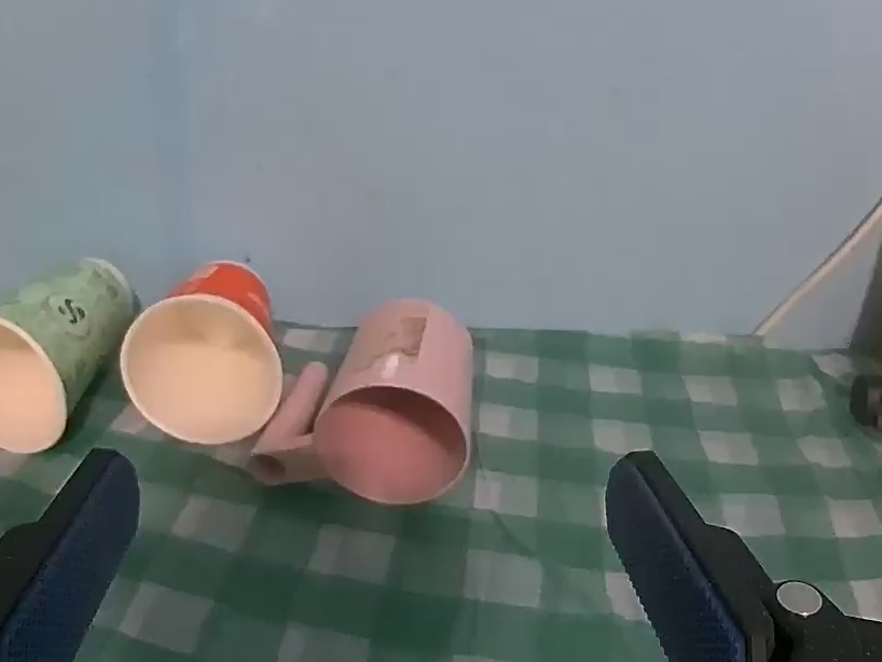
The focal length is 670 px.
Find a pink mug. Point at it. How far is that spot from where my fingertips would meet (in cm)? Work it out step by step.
Where the fingertips would meet: at (379, 468), depth ≈ 12.9 cm
Pink mug: at (391, 439), depth ≈ 33.8 cm
Forward = object depth - fingertip depth = 33.8 - 12.9 = 20.9 cm
Right of the fingertips ≈ 0.8 cm
Down from the fingertips ≈ 4.3 cm
Distance = sqrt(forward^2 + right^2 + down^2) = sqrt(20.9^2 + 0.8^2 + 4.3^2) = 21.4 cm
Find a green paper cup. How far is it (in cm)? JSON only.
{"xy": [44, 327], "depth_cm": 32.1}
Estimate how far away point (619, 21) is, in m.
0.354
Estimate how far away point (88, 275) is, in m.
0.394
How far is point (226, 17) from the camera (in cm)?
37.6
